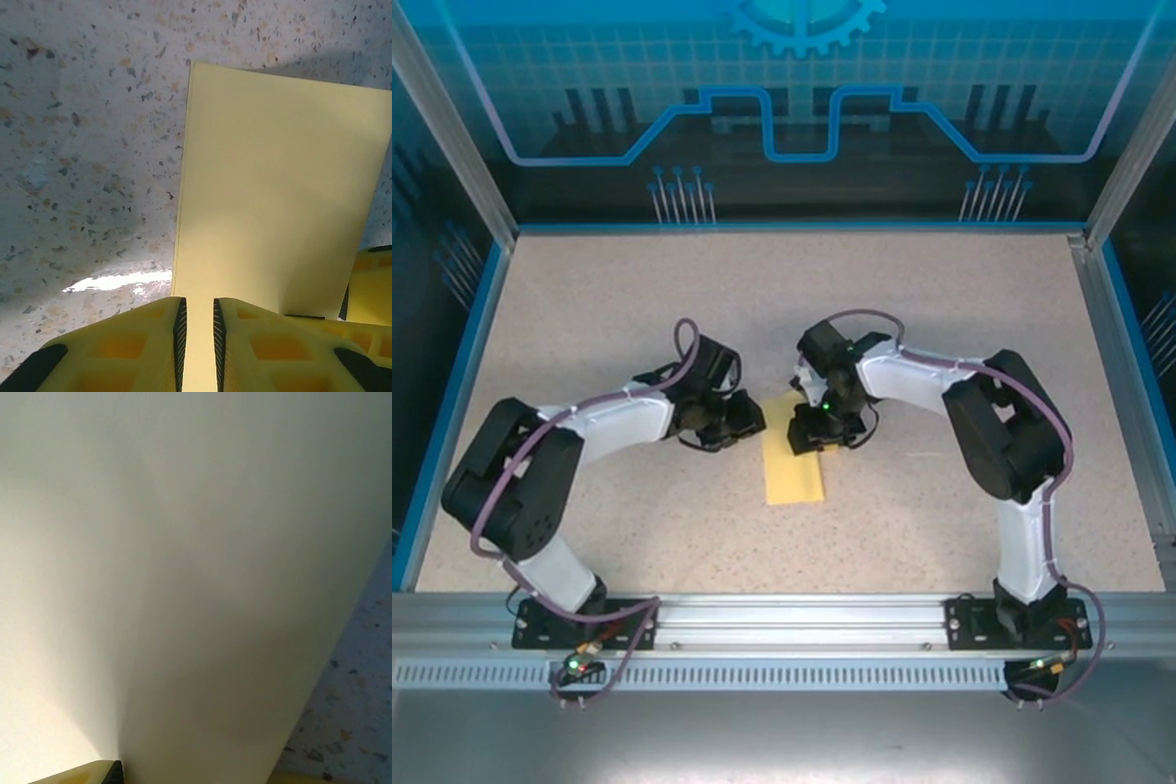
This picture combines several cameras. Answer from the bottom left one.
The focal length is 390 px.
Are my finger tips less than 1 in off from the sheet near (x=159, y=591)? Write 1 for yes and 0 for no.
0

